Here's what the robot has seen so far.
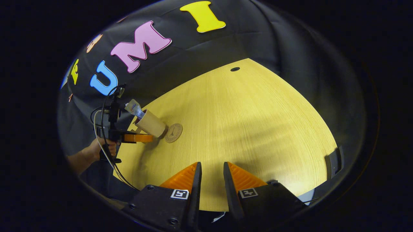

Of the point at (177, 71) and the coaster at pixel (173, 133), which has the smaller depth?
The coaster at pixel (173, 133)
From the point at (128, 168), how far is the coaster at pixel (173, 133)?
15.4 inches
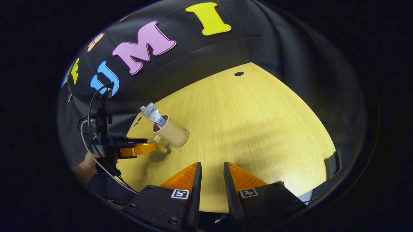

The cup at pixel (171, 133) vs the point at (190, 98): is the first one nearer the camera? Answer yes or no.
Yes
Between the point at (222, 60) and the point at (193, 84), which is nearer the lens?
The point at (222, 60)
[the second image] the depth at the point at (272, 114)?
10.6 inches
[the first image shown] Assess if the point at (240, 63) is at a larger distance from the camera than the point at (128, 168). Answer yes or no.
Yes
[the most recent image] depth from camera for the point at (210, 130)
13.5 inches
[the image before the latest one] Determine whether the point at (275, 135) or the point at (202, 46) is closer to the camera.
The point at (275, 135)
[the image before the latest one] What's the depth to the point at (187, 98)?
20.2 inches
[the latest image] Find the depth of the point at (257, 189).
2.5 inches
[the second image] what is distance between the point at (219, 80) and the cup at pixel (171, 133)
16.5 inches
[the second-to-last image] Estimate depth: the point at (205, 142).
11.2 inches
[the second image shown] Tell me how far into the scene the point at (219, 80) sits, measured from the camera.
21.4 inches
